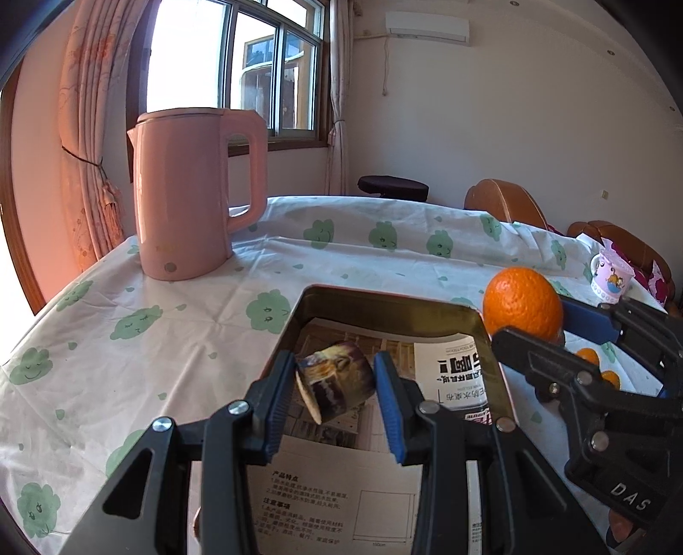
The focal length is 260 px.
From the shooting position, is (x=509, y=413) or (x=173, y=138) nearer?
(x=509, y=413)

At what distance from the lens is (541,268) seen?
370 mm

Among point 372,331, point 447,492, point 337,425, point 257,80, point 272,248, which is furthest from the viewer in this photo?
point 257,80

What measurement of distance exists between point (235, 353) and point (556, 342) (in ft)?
0.714

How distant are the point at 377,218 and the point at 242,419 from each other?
0.365 m

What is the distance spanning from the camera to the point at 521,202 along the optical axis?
1.104 meters

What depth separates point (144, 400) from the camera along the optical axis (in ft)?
0.483

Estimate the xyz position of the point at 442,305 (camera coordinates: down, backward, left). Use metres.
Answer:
(0.011, -0.201, -0.089)

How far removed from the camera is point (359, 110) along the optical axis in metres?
2.065

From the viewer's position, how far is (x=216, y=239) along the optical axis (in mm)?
311

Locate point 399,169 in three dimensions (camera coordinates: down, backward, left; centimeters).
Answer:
(-117.1, -225.0, -62.2)

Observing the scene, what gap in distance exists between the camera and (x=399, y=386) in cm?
9.0

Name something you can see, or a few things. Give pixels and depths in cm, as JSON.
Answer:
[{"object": "kettle", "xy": [192, 192], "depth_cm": 26.0}]

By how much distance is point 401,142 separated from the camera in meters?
2.111

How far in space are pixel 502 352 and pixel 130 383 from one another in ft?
0.833

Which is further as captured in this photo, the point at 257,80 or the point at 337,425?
the point at 257,80

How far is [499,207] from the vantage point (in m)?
1.189

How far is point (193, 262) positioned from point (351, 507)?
0.998 feet
